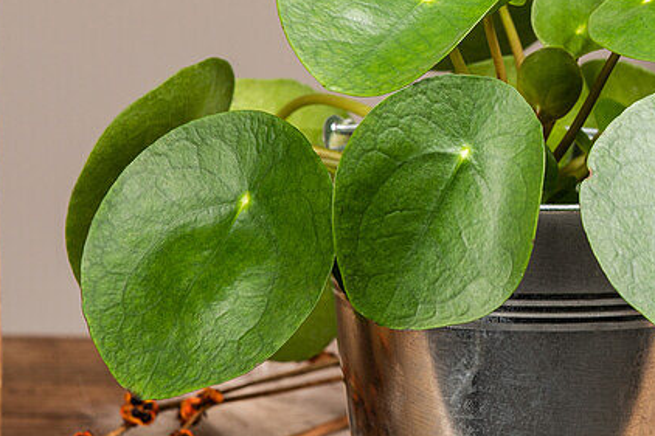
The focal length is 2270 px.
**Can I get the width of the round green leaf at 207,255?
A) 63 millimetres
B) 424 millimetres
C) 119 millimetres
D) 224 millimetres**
A

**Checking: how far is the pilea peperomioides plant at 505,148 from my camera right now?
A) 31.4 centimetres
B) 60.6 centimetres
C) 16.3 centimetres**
B

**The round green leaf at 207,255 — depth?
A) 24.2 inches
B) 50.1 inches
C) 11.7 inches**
A

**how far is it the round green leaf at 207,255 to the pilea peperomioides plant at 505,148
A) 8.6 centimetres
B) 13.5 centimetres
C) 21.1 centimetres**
A

